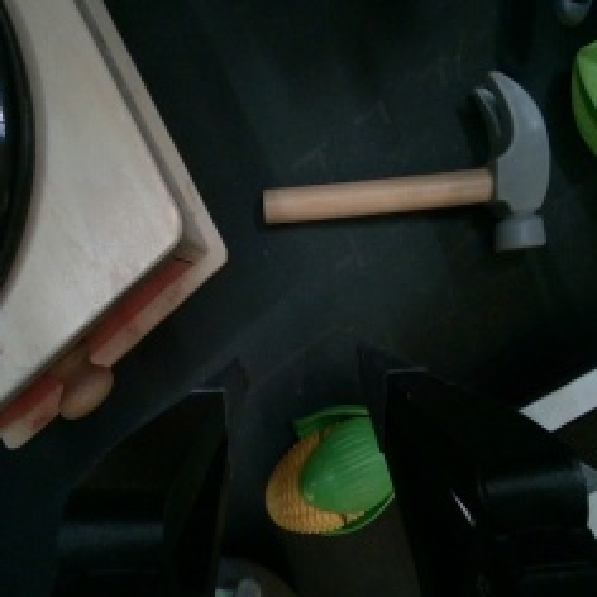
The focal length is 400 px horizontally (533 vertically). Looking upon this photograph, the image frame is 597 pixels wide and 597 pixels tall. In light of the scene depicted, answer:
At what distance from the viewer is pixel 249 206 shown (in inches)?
9.10

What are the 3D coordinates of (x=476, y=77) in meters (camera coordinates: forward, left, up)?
(0.231, -0.104, 0.097)

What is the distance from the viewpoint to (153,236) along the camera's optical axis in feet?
0.441

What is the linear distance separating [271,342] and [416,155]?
117 mm

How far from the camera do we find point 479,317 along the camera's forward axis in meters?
0.234

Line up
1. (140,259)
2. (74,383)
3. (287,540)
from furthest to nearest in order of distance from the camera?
(287,540)
(74,383)
(140,259)

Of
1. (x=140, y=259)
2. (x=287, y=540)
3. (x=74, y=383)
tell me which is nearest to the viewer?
(x=140, y=259)

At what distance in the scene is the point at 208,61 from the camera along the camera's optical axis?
0.753ft

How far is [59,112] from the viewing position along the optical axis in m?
0.131

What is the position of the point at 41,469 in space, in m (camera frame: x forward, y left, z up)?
(0.231, 0.152, -0.076)

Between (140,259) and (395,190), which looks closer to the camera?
(140,259)

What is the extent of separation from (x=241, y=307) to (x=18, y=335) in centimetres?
11.6

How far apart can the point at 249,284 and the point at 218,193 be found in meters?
0.043

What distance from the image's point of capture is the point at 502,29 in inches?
9.07

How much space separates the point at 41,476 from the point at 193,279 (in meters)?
0.129

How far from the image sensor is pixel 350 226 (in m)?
0.232

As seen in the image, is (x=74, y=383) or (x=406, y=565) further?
(x=406, y=565)

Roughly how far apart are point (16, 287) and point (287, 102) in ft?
0.510

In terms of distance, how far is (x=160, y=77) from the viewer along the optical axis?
0.752ft

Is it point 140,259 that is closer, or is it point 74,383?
point 140,259

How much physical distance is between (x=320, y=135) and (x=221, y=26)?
0.074 meters

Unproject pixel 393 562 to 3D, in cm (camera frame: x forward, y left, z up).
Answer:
(23.7, -5.7, -12.0)

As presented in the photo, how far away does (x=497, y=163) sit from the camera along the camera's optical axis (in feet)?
0.693
